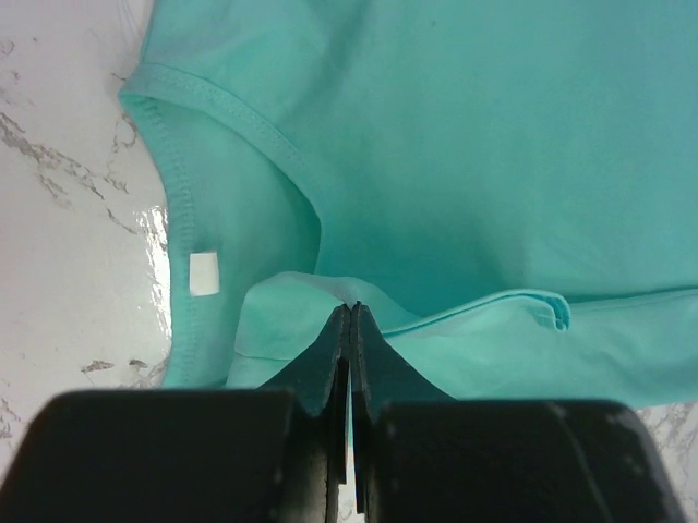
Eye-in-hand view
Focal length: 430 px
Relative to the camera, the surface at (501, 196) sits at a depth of 0.268 m.
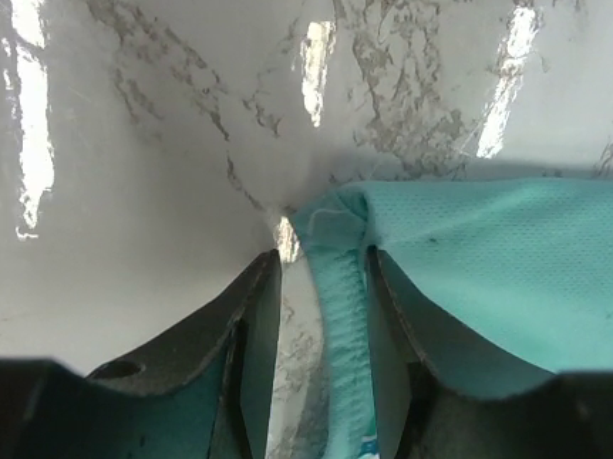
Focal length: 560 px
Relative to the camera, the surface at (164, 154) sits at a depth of 0.130 m.
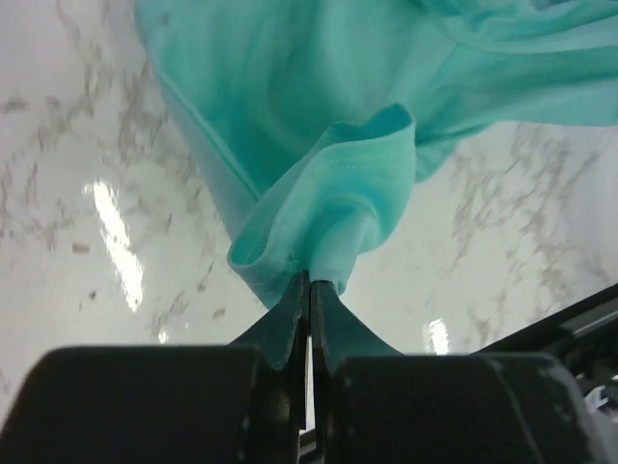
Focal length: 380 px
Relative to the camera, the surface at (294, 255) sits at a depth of 0.155 m.
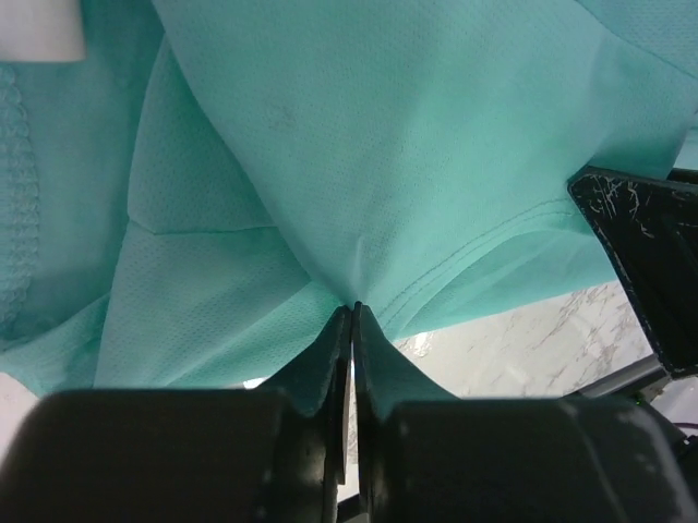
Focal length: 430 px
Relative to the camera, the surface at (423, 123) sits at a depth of 0.127 m.
